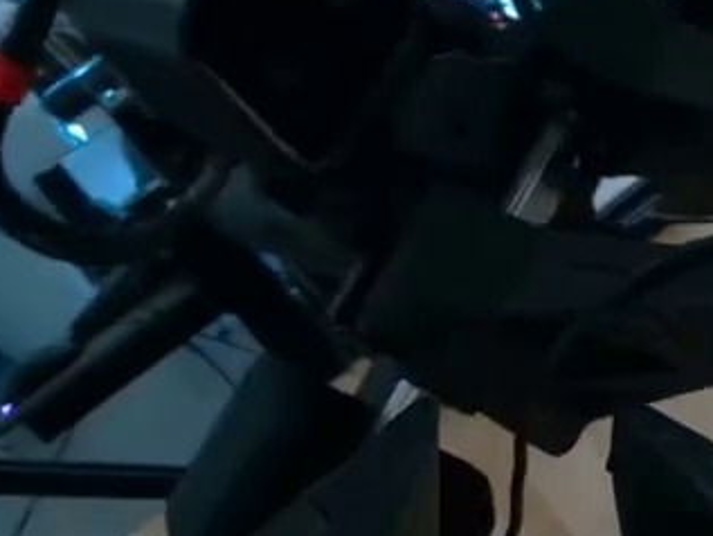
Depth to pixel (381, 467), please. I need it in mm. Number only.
81
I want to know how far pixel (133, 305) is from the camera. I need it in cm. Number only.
101.3
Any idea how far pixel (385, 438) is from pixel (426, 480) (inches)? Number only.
0.4
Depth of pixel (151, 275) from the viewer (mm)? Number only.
1003
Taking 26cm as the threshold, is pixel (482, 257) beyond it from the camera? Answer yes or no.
no
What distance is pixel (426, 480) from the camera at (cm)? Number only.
8.3
